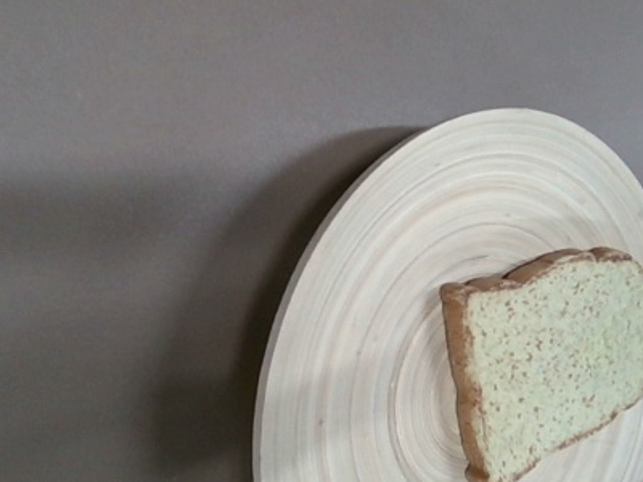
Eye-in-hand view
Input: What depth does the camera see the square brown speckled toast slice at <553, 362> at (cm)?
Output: about 33.4 centimeters
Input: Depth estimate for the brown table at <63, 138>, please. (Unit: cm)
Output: about 24.2 centimeters
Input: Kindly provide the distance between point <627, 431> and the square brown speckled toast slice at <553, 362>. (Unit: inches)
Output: about 3.6 inches
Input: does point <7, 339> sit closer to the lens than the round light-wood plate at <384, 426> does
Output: yes
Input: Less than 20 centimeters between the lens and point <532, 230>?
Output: no
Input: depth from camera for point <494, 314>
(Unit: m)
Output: about 0.315 meters
